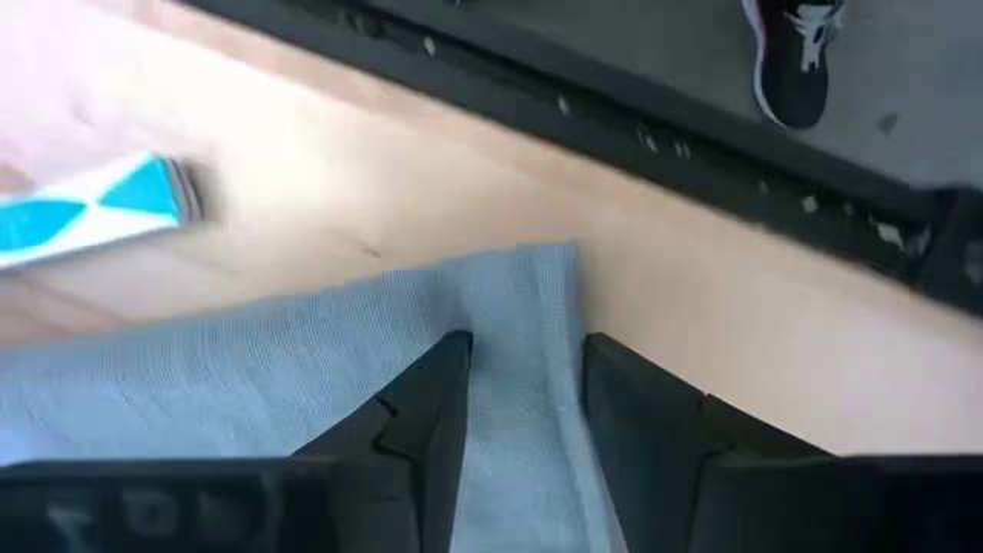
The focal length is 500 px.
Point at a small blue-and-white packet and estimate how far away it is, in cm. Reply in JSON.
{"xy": [92, 215], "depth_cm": 10.8}
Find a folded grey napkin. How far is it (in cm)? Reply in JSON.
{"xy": [307, 361], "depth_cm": 11.0}
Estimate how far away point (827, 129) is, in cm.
11.3
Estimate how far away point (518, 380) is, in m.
0.11
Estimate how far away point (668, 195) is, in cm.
11.2
